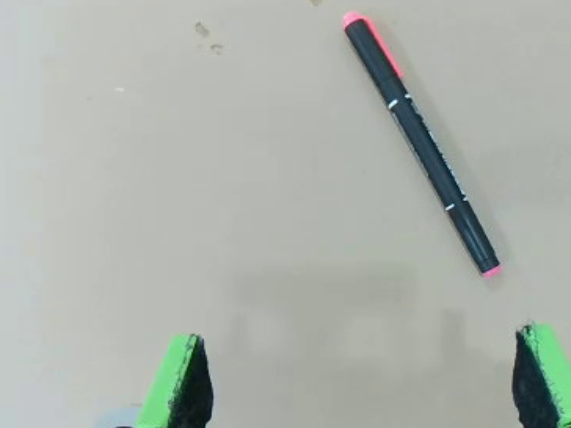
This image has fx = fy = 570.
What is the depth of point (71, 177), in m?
0.276
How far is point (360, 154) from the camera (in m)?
0.255
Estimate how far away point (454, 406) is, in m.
0.236
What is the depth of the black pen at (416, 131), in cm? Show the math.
Physical span ≈ 13.6 cm
Edge pixels: (351, 13), (495, 272)
Apparent span = √((495 − 351)² + (272 − 13)²) = 296 px
Depth = focal length × physical span ÷ apparent span = 570 × 13.6 ÷ 296 = 26.2 cm
